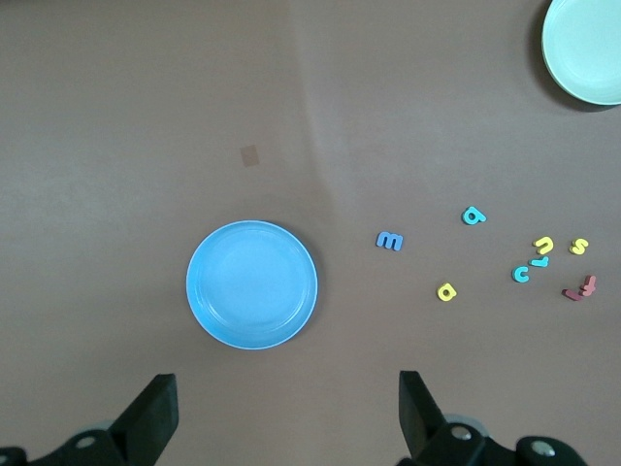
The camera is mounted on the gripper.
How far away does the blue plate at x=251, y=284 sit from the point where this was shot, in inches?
23.0 in

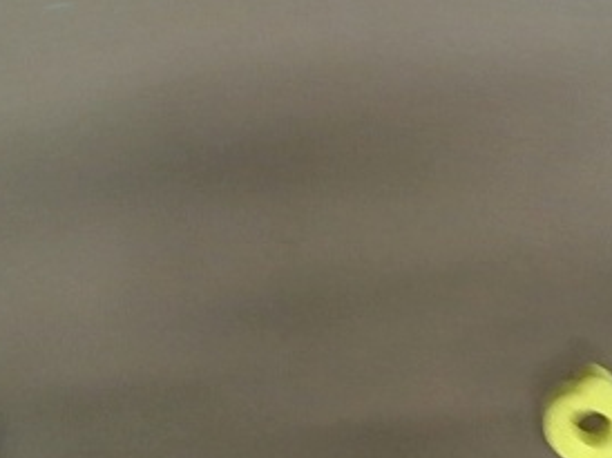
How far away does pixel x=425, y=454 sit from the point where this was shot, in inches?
9.8 in

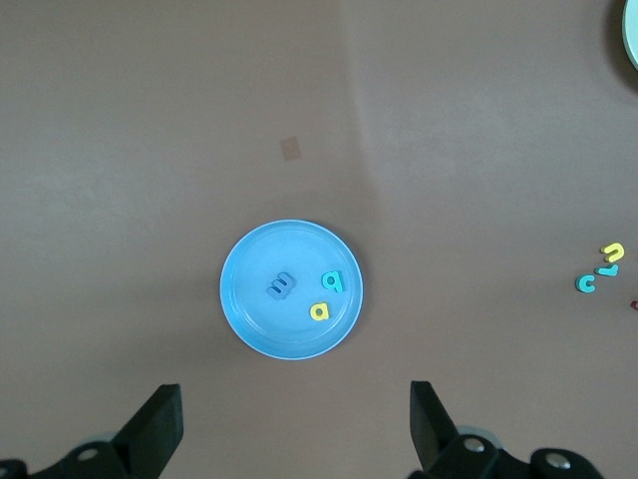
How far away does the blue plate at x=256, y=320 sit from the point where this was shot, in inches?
21.9 in

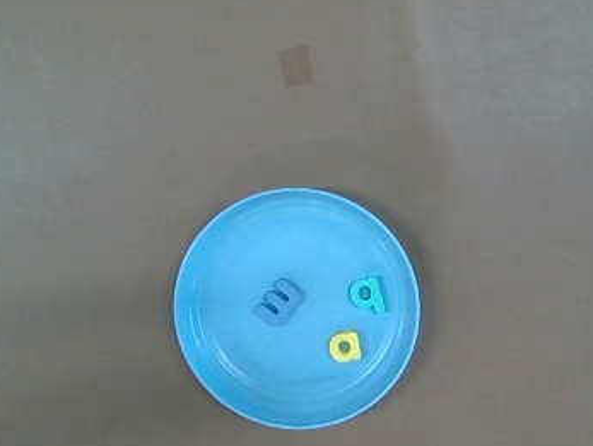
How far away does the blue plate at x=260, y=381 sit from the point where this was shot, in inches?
22.0 in

